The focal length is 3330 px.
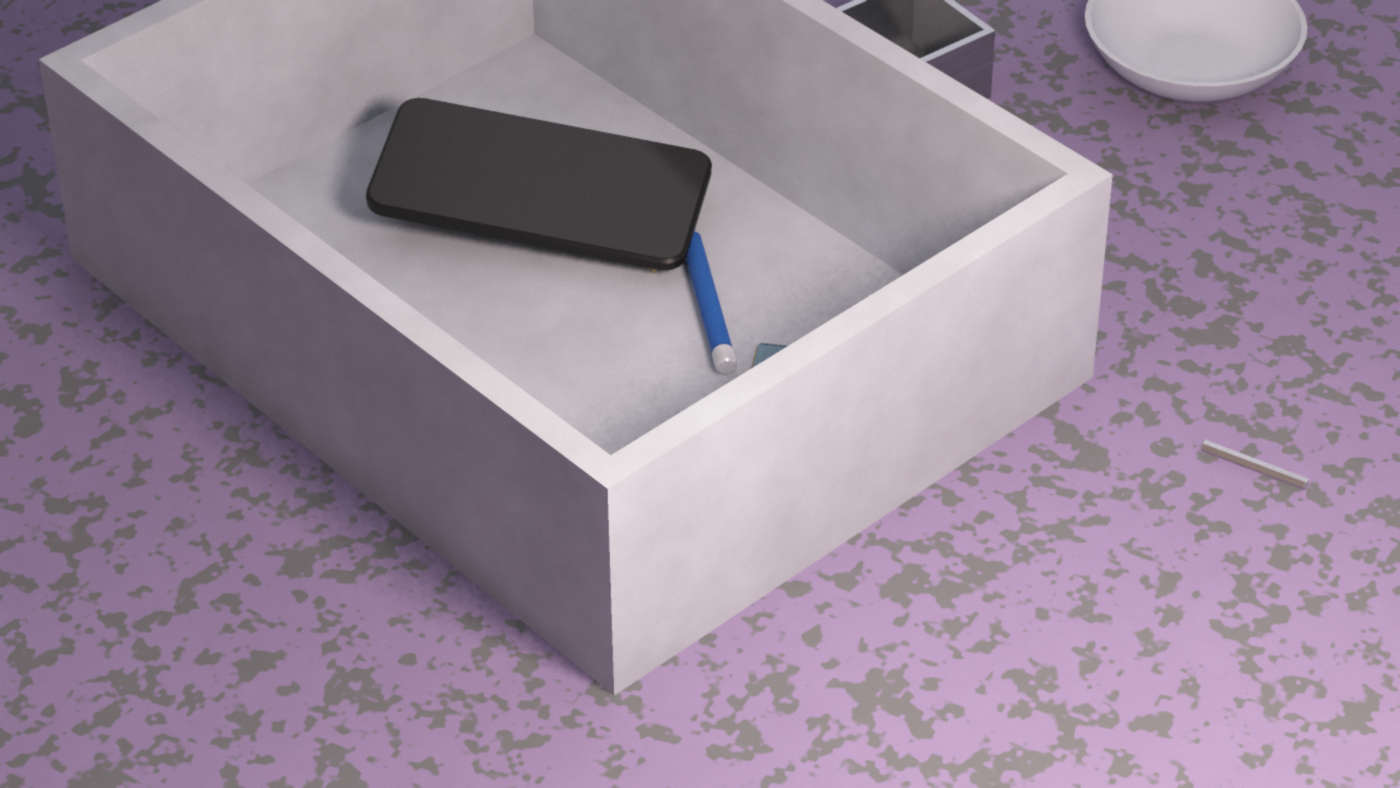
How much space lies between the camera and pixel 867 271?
1619 mm

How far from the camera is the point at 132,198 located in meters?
1.55

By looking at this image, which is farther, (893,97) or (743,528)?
(893,97)

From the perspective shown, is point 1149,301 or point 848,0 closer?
point 1149,301

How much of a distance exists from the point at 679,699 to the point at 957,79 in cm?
43.6

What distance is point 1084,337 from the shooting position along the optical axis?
1.54 meters

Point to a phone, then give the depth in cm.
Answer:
[540,183], 163.1 cm

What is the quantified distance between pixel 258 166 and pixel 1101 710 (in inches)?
21.02

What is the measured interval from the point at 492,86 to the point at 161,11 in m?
0.21

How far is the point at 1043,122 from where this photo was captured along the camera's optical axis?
171.3cm

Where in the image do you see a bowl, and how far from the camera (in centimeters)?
(1197, 43), 175.7 centimeters

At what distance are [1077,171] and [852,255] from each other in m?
0.17

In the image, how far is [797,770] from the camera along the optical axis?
1.38 metres

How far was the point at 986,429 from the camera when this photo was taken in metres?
1.52

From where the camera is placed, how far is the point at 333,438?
4.933ft

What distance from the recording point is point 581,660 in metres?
1.42

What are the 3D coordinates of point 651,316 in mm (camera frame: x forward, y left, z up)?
(1594, 23, 37)

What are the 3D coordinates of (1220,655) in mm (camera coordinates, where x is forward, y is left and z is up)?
(1428, -223, -112)

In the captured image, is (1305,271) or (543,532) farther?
(1305,271)
